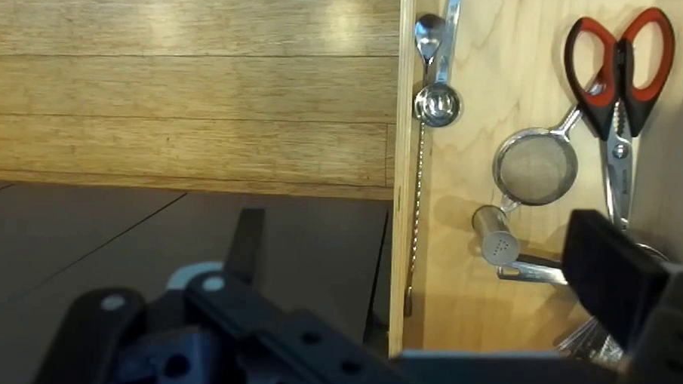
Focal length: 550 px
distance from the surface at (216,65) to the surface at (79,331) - 116 centimeters
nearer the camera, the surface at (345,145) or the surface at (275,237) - the surface at (275,237)
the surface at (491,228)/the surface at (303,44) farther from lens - the surface at (303,44)
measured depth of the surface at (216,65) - 120 centimeters
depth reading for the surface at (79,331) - 10 centimeters
